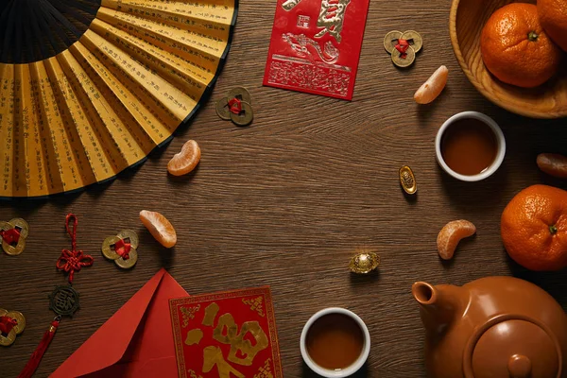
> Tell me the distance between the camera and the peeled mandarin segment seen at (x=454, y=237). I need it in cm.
76.4
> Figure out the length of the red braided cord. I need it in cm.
6.5
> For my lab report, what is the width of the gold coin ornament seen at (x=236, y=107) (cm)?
3.5
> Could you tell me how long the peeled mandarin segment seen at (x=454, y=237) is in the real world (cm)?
4.1
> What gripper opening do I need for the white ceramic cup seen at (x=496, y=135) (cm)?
6.6
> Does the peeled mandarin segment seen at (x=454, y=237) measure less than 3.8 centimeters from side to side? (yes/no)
Yes.
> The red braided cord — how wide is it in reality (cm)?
2.9
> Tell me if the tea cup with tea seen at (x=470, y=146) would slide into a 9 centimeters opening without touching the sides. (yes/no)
Yes.
